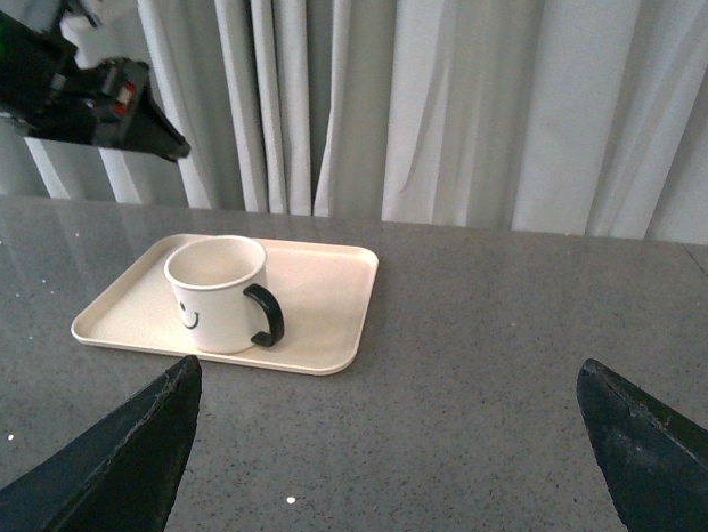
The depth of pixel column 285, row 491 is 0.326m.
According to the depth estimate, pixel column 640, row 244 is 0.622m from the camera.
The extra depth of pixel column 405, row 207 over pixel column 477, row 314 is 0.168m.
